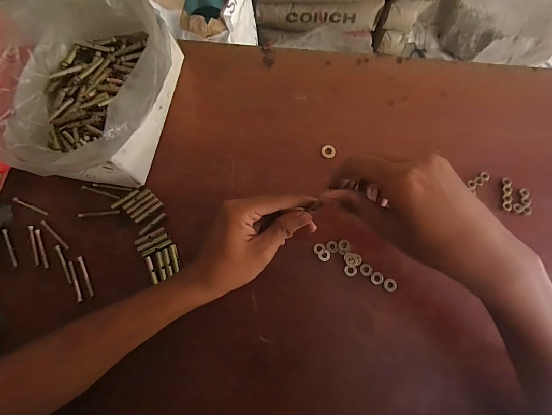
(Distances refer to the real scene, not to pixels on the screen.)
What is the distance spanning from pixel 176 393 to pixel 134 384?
4.1cm

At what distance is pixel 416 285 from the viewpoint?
31.6 centimetres

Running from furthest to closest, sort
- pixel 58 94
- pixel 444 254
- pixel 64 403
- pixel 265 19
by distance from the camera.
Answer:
pixel 265 19, pixel 58 94, pixel 64 403, pixel 444 254

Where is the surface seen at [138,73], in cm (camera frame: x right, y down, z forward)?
(-13.7, -13.3, 28.6)

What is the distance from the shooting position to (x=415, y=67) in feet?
1.275

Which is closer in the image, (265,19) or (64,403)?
(64,403)

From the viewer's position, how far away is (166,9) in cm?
52.6

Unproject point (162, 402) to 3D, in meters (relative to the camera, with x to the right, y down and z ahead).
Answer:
(-0.108, 0.186, 0.276)

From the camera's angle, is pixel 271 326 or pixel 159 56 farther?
pixel 271 326

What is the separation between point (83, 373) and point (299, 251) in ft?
0.793

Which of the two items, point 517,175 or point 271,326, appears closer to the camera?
point 271,326

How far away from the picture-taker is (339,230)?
33.0 cm

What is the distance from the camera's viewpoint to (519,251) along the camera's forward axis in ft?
0.657

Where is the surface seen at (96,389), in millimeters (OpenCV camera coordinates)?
(-173, 175, 279)

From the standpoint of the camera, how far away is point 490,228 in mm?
199

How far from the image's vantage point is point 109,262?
1.065 feet

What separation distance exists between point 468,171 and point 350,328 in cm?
23.0

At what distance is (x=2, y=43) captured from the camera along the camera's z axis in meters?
0.302

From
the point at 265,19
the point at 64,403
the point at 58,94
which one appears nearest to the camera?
the point at 64,403

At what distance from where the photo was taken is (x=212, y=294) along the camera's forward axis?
0.272 meters

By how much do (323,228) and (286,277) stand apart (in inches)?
2.74

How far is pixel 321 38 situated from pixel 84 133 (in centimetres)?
68.6

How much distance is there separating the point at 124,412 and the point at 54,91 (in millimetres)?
361
